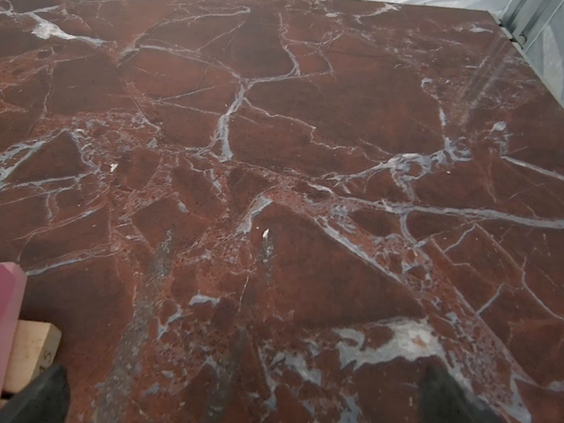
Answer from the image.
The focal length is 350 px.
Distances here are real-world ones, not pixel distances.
The distance from point (127, 107) to point (248, 274) is 14.6 centimeters.
Given point (127, 107) and point (451, 327), the farther one from the lens is point (127, 107).
Point (406, 5) appears at a camera distance of 37.8 centimeters.
Point (74, 110) has a depth from the camera of 22.5 centimeters.
